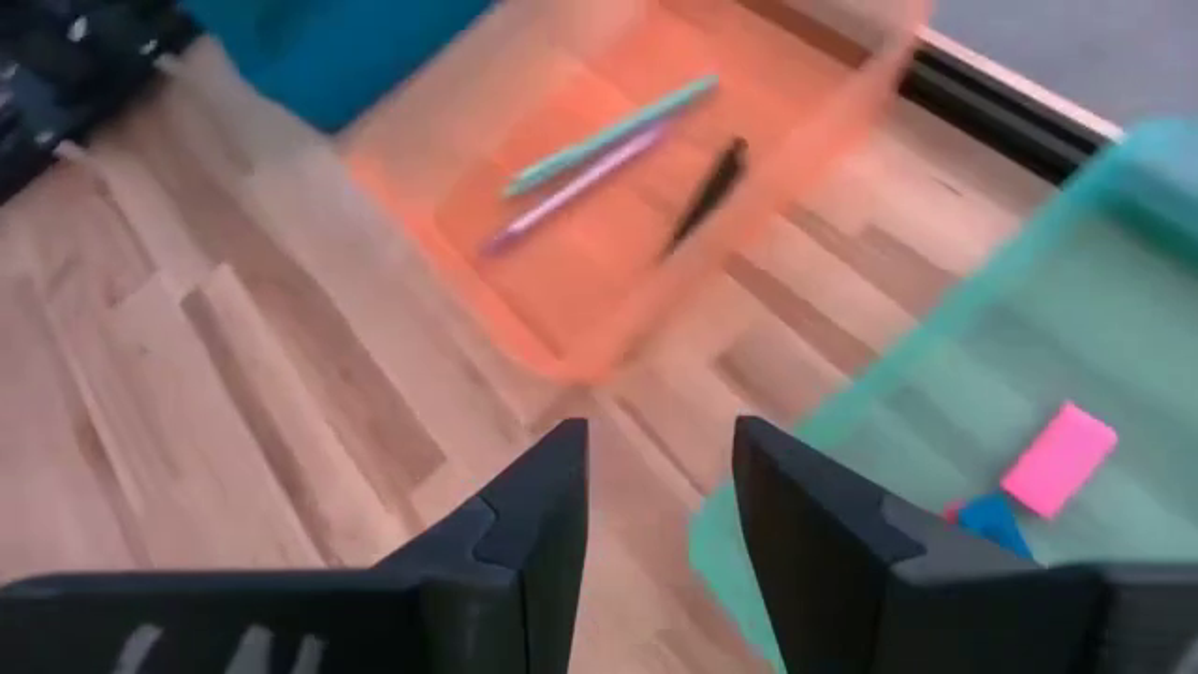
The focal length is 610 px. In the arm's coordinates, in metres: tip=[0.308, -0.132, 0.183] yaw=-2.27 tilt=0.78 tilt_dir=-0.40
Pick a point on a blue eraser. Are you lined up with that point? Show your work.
Blue eraser: at (987, 515)
Spot straight below the gripper: (750, 525)
Offset right in the picture ≈ 0.097 m
Offset up in the picture ≈ 0.000 m
Picture right, in the arm's axes = (cos(yaw), sin(yaw)) = (cos(-2.27), sin(-2.27)) = (-0.644, -0.765)
Picture up, in the arm's axes = (-sin(yaw), cos(yaw)) = (0.765, -0.644)
Move = offset right * picture right + offset up * picture up = 0.097 * (-0.644, -0.765) + 0.000 * (0.765, -0.644) = (-0.062, -0.074) m
New position = tip + move = (0.308, -0.132) + (-0.062, -0.074) = (0.246, -0.206) m
Length of the move = sqrt((-0.062)^2 + (-0.074)^2) = 0.097 m
Lined up (within 0.02 m)? 0.097 >= 0.02, so no
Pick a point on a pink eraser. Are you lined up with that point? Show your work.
Pink eraser: at (1071, 448)
Spot straight below the gripper: (750, 525)
Offset right in the picture ≈ 0.137 m
Offset up in the picture ≈ 0.029 m
Picture right, in the arm's axes = (cos(yaw), sin(yaw)) = (cos(-2.27), sin(-2.27)) = (-0.644, -0.765)
Picture up, in the arm's axes = (-sin(yaw), cos(yaw)) = (0.765, -0.644)
Move = offset right * picture right + offset up * picture up = 0.137 * (-0.644, -0.765) + 0.029 * (0.765, -0.644) = (-0.066, -0.123) m
New position = tip + move = (0.308, -0.132) + (-0.066, -0.123) = (0.242, -0.255) m
Length of the move = sqrt((-0.066)^2 + (-0.123)^2) = 0.140 m
Lined up (within 0.02 m)? 0.140 >= 0.02, so no
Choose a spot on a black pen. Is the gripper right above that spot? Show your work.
Black pen: at (730, 165)
Spot straight below the gripper: (750, 525)
Offset right in the picture ≈ 0.004 m
Offset up in the picture ≈ 0.194 m
Picture right, in the arm's axes = (cos(yaw), sin(yaw)) = (cos(-2.27), sin(-2.27)) = (-0.644, -0.765)
Picture up, in the arm's axes = (-sin(yaw), cos(yaw)) = (0.765, -0.644)
Move = offset right * picture right + offset up * picture up = 0.004 * (-0.644, -0.765) + 0.194 * (0.765, -0.644) = (0.146, -0.128) m
New position = tip + move = (0.308, -0.132) + (0.146, -0.128) = (0.454, -0.260) m
Length of the move = sqrt(0.146^2 + (-0.128)^2) = 0.194 m
Lined up (within 0.02 m)? 0.194 >= 0.02, so no
